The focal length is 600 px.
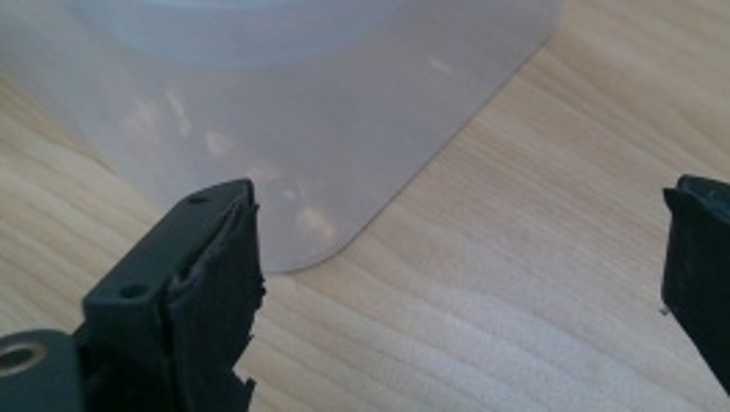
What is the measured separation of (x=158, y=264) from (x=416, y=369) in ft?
0.341

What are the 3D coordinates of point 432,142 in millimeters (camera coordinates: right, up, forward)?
(22, 21, 195)

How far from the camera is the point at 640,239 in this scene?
7.37 inches

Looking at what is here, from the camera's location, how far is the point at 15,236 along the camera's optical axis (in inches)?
7.15

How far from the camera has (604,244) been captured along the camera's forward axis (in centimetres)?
18.6

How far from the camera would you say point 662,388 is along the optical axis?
0.534ft

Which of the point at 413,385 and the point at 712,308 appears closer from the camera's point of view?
the point at 712,308

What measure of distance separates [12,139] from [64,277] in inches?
2.22

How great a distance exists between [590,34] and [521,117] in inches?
2.31

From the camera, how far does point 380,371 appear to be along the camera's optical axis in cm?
16.4

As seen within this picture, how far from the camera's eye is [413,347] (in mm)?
167

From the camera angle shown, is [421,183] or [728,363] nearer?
[728,363]

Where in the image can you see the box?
[241,20]

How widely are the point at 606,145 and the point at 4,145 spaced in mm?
200

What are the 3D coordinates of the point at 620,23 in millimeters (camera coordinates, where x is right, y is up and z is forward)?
(108, 77, 241)

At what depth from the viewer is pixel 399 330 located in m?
0.170

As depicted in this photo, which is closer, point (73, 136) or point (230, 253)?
point (230, 253)

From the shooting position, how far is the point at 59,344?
0.225 ft
